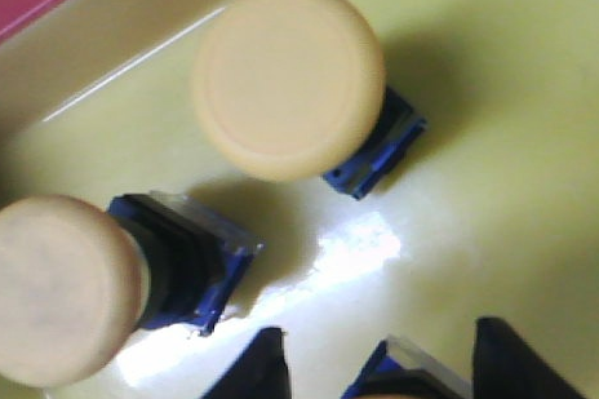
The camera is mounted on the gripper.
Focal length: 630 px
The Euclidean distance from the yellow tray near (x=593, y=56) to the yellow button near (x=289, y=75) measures 10.3 cm.
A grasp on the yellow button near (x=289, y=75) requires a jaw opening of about 3.9 cm.
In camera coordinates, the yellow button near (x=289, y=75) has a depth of 12.5 cm.
